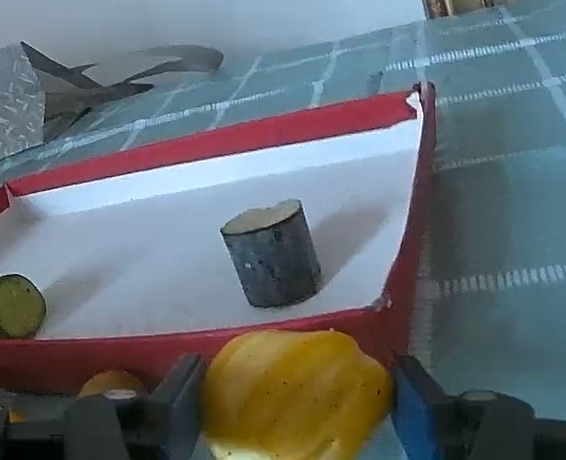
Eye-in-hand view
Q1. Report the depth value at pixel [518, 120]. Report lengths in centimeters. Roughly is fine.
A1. 36 cm.

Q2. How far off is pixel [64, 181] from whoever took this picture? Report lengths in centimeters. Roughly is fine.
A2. 43 cm.

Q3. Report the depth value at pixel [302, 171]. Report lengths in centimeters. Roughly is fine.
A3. 36 cm.

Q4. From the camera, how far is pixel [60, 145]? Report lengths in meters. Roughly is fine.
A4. 0.63 m.

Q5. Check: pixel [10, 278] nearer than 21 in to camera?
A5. Yep.

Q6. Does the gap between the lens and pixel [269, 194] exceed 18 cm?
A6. Yep.

